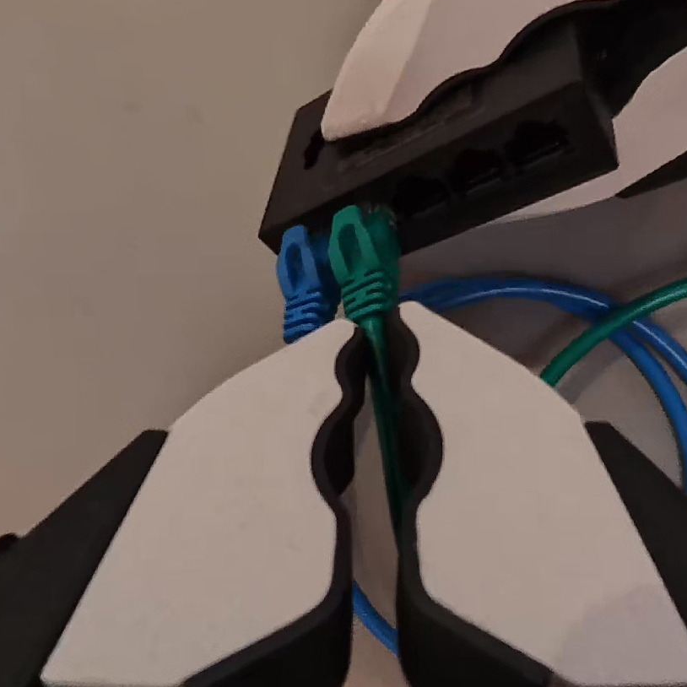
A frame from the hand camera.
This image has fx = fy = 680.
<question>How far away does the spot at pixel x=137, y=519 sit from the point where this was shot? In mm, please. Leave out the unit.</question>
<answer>81</answer>
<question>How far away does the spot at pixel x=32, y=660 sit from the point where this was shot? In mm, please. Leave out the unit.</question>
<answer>66</answer>
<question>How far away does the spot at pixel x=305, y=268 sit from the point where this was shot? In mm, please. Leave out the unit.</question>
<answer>158</answer>
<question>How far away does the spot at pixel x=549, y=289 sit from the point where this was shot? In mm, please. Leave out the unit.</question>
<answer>217</answer>
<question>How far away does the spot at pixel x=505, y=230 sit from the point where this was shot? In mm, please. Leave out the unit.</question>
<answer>233</answer>
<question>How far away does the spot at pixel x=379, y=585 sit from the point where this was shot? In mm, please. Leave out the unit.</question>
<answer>235</answer>
